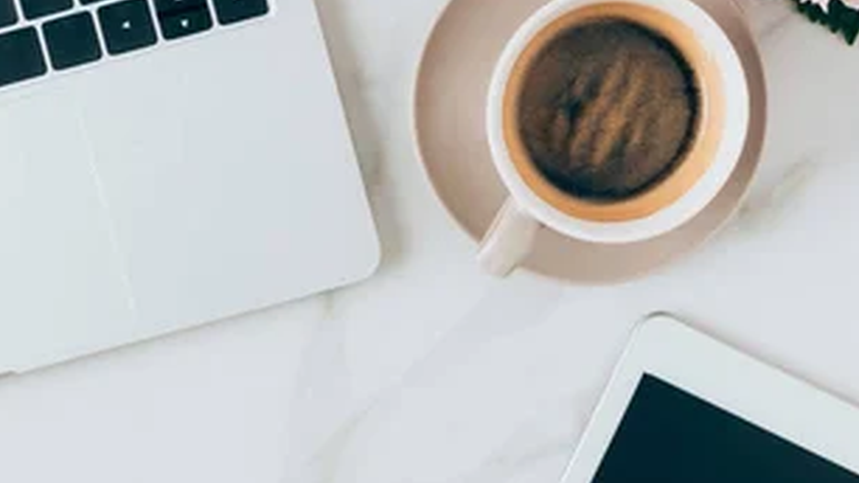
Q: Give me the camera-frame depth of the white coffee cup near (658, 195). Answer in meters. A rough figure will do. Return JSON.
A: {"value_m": 0.78}
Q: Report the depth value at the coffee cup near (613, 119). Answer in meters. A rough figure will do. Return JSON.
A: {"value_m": 0.79}
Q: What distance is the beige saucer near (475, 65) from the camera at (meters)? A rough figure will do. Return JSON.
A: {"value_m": 0.80}
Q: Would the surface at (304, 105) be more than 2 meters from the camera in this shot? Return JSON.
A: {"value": false}
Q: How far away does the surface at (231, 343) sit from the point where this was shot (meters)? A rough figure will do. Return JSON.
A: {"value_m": 0.81}
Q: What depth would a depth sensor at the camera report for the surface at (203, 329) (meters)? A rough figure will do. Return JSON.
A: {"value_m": 0.81}
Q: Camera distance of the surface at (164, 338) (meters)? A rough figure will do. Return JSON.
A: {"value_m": 0.81}
